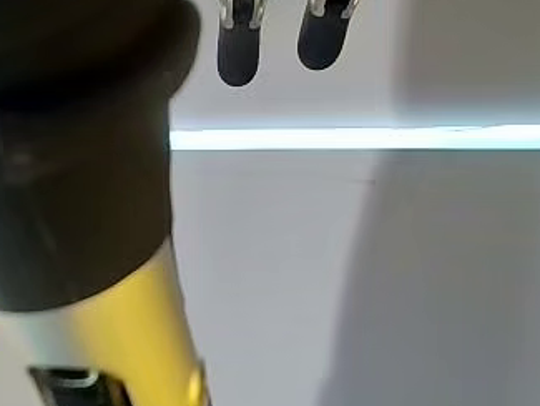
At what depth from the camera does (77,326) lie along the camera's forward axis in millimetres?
62

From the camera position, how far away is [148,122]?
0.05 metres

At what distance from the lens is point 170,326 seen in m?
0.07

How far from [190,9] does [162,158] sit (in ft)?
0.06

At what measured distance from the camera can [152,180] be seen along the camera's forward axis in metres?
0.06

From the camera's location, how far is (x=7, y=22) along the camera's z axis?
3.7 centimetres

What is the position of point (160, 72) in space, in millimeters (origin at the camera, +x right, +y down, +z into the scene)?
(-11, -13, 49)

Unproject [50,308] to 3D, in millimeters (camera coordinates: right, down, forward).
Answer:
(-27, 13, 59)

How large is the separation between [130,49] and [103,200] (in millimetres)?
17

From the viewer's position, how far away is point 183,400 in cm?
8.2

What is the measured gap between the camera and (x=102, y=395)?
73 mm

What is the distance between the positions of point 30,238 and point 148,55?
0.02 m

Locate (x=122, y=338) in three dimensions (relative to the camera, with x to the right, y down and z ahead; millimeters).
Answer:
(-20, 18, 67)

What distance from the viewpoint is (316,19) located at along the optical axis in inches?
6.08

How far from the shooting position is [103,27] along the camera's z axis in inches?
1.66
